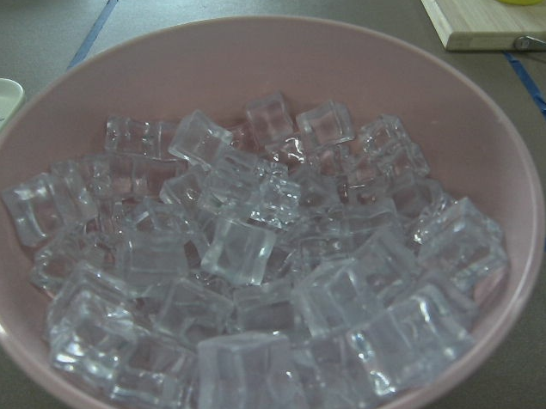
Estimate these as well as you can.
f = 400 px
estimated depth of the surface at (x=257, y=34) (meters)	0.22
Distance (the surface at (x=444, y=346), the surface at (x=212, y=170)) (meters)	0.13
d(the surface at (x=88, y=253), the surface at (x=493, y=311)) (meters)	0.15
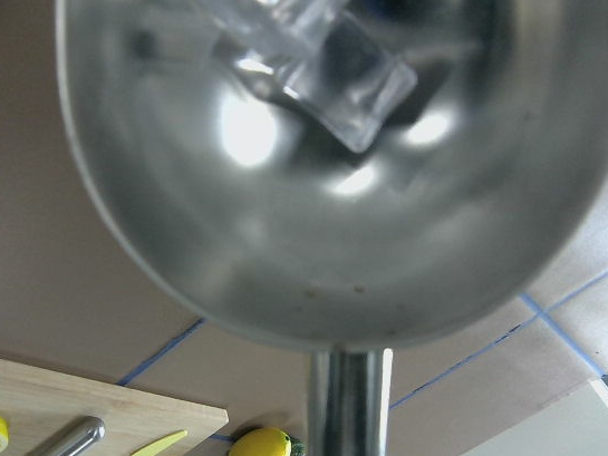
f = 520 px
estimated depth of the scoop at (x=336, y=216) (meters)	0.17
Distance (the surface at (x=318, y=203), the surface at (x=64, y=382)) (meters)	0.38
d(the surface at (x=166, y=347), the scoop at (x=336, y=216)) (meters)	0.36
